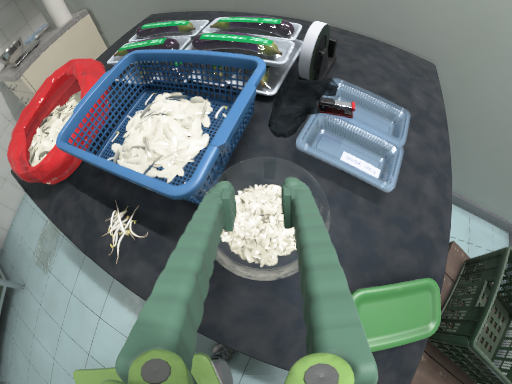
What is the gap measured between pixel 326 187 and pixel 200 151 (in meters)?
0.24

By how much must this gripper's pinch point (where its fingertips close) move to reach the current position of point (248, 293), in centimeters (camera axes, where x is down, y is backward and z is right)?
(13.9, -8.3, -1.3)

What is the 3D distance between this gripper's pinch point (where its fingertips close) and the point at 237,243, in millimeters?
119

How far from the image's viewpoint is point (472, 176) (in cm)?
84.2

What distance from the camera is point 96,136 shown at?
41.5cm

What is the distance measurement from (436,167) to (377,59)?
0.36 m

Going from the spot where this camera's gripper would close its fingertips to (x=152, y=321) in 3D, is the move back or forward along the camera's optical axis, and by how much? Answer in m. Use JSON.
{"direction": "back", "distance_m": 0.163}

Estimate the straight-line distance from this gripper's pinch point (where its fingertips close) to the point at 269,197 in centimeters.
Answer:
13.2

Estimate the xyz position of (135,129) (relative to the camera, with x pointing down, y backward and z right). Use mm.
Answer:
(-127, -417, -244)

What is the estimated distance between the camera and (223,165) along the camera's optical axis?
382mm

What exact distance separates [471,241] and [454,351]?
93.7 cm

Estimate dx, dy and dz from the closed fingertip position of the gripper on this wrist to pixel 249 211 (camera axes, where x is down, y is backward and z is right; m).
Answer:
(0.021, -0.120, -0.012)

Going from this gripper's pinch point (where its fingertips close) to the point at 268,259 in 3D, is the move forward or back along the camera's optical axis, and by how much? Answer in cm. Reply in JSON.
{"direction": "forward", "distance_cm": 8.4}

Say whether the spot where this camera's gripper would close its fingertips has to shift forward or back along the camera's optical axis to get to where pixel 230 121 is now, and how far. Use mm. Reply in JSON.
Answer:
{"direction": "forward", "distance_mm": 63}

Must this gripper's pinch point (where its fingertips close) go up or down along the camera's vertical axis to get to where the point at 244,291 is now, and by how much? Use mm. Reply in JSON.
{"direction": "down", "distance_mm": 137}

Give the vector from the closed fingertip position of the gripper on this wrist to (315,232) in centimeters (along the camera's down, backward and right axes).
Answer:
(1.5, 10.3, 3.2)

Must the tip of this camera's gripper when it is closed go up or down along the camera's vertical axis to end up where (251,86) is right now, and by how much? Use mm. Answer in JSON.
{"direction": "up", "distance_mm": 166}

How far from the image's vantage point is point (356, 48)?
54.6 cm

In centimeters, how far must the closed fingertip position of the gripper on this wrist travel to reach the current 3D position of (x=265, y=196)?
13.2

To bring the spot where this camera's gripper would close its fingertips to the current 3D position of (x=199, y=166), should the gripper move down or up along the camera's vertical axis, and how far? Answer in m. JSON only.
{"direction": "up", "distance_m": 0.039}
